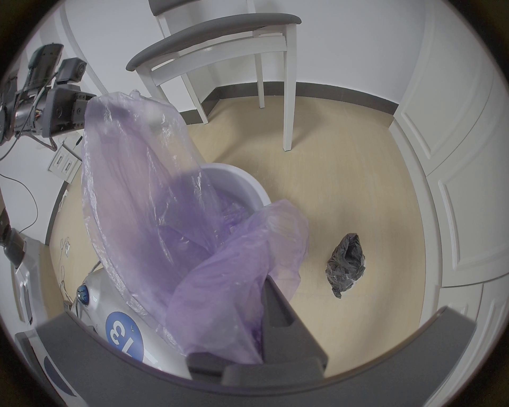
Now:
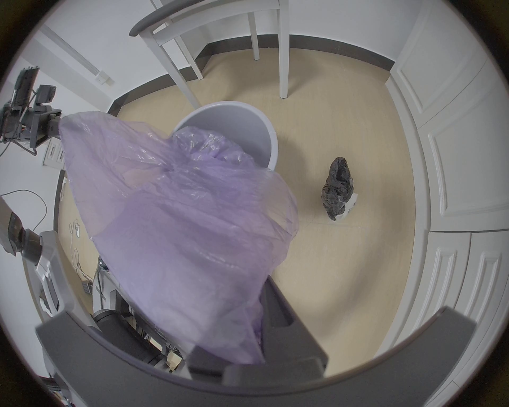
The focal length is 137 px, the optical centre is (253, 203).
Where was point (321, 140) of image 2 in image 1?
[326, 199]
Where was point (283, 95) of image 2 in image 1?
[287, 147]
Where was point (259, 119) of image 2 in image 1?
[255, 193]
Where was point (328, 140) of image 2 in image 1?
[334, 199]
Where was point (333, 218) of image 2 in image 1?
[339, 295]
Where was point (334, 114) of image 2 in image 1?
[340, 167]
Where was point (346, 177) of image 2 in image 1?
[357, 255]
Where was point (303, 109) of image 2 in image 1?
[307, 163]
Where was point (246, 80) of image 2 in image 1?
[249, 129]
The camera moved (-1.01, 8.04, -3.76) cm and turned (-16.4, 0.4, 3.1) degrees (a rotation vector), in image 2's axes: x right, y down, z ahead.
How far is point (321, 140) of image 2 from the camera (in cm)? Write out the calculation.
Same point in image 1: (326, 199)
Lens distortion: too large to triangulate
Depth ≈ 43.3 cm
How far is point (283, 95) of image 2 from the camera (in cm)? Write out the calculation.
Same point in image 1: (287, 147)
Lens distortion: too large to triangulate
Depth ≈ 46.2 cm
